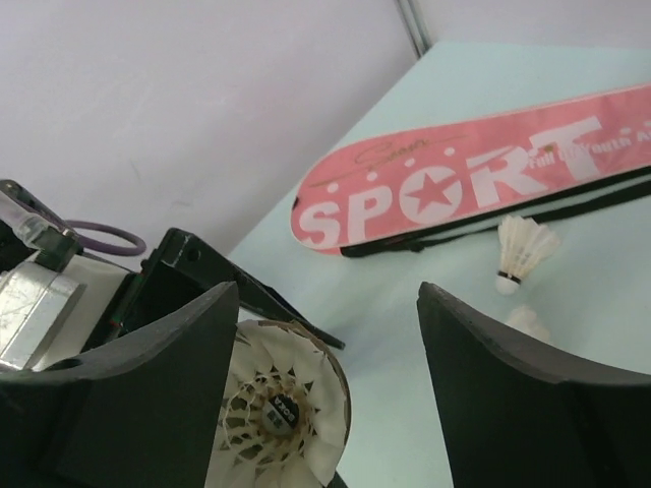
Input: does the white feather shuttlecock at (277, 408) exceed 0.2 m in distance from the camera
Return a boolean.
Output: false
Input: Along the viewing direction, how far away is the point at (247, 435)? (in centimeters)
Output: It's 14.6 cm away.
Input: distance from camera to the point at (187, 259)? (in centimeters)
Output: It's 21.7 cm away.
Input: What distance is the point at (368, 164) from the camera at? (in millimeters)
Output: 677 mm or so.
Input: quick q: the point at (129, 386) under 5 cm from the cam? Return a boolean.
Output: false
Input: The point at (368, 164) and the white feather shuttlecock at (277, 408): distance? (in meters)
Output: My estimate is 0.573 m.
